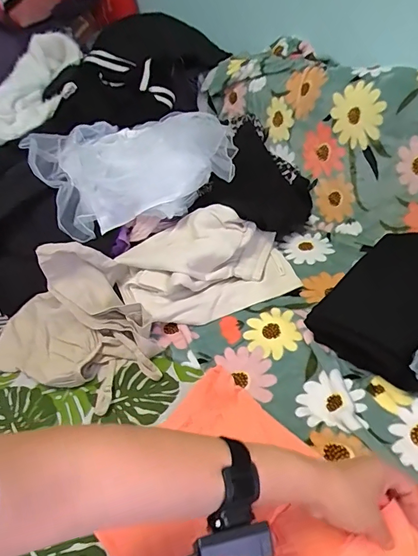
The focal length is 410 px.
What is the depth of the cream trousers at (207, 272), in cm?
79.2
